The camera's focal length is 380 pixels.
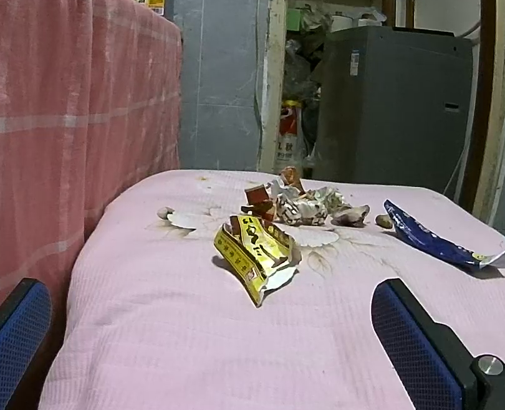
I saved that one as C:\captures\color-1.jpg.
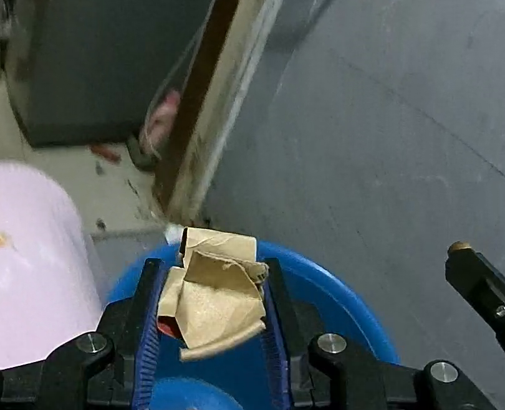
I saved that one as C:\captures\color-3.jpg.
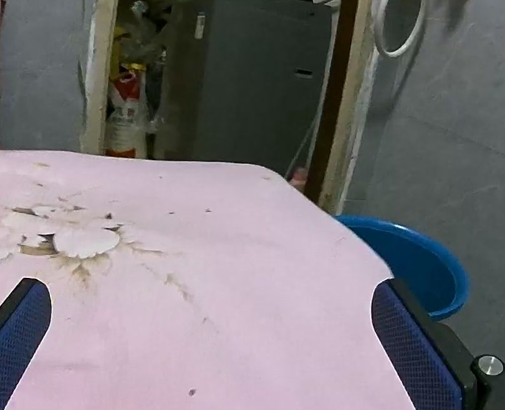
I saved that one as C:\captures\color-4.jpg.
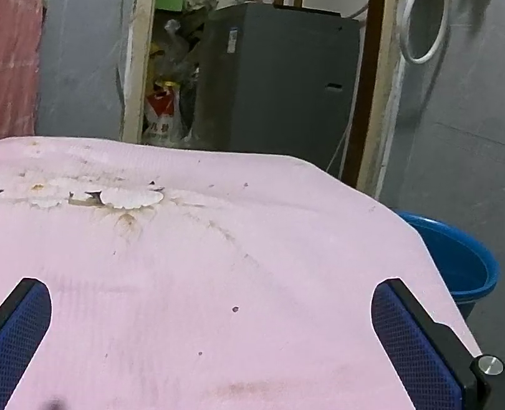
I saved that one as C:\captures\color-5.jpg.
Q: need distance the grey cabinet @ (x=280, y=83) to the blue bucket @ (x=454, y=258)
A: Around 0.93 m
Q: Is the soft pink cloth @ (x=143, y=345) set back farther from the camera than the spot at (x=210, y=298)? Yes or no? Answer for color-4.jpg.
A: No
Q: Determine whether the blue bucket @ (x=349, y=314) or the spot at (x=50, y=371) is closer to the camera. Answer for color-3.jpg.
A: The spot at (x=50, y=371)
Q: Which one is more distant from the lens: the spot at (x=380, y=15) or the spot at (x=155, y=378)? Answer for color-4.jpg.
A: The spot at (x=380, y=15)
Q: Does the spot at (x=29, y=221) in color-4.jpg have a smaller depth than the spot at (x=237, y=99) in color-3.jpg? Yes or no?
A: Yes
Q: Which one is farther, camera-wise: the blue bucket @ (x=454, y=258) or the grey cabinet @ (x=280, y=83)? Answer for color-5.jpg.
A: The grey cabinet
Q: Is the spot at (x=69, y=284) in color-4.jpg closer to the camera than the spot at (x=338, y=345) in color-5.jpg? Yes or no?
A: No
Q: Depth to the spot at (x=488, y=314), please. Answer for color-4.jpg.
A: Around 0.77 m
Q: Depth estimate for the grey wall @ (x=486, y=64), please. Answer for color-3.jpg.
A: Around 0.50 m
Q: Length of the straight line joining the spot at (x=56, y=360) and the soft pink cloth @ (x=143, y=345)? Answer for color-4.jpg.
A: Around 0.05 m
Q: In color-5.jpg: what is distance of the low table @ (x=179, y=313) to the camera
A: Around 0.18 m
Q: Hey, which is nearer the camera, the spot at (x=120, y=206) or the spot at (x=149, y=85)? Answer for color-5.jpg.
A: The spot at (x=120, y=206)
